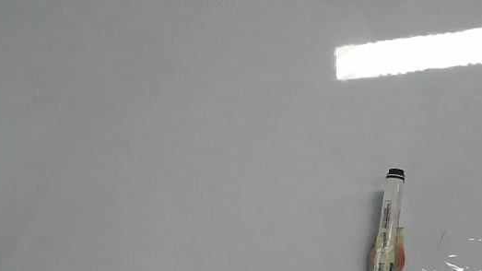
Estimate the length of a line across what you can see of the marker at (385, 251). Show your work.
Actual span ~ 1.9 cm
Edges: (372, 250), (395, 252)
Apparent span = sqrt((395 - 372)**2 + (252 - 250)**2) = 23 px
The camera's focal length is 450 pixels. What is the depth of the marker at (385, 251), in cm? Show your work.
Depth = focal length * actual span / apparent span = 450 * 1.9 / 23 = 37.2 cm
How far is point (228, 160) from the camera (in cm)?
41.8
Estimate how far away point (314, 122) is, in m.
0.423
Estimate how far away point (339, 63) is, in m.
0.434
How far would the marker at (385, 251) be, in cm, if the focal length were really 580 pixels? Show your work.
Depth = focal length * actual span / apparent span = 580 * 1.9 / 23 = 47.9 cm
